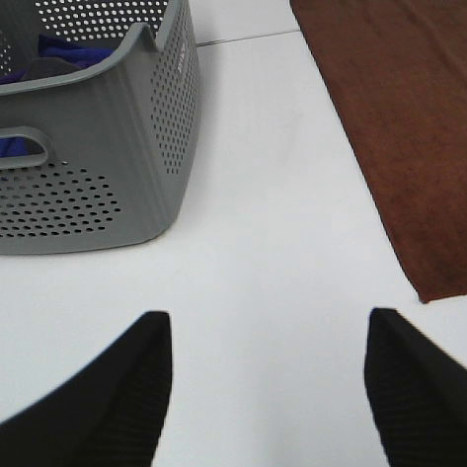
alignment offset from the gripper axis to the basket at column 112, row 125: 0.109 m left, 0.007 m up
jaw tips to the basket at column 112, row 125 forward along the approach axis: 0.257 m
